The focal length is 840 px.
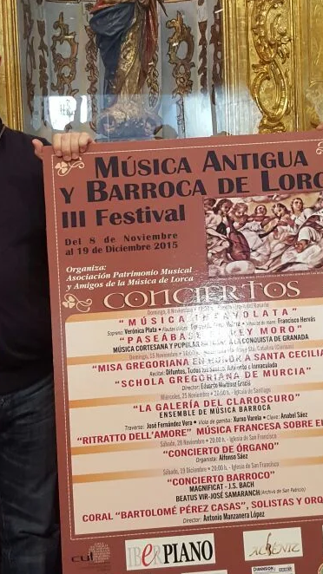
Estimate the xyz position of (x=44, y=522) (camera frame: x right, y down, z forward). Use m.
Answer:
(-0.26, 0.52, 1.94)

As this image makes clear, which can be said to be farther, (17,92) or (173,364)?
(17,92)

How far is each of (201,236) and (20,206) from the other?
391 mm

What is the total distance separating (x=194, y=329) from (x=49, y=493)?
51cm

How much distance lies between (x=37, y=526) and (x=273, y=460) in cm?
55

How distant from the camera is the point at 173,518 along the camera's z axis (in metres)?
1.81

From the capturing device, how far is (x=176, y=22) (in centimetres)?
302

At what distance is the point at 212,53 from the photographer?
298cm

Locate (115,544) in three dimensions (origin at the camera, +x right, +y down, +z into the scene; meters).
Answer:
(-0.09, 0.53, 1.81)

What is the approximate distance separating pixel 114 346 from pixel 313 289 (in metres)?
0.44

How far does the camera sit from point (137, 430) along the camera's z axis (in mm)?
1796

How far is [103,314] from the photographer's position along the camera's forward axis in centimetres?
177

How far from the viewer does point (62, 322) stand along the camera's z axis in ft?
5.79

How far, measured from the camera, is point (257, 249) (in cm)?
176

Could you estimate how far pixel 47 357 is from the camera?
1.86 meters

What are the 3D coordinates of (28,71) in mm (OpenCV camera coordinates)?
(-477, -768, 2937)

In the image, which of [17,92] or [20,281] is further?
[17,92]

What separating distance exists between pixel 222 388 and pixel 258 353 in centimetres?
11

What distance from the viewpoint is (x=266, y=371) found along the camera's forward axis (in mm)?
1791

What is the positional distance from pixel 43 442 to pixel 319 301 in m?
0.67

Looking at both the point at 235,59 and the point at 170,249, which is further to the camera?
the point at 235,59
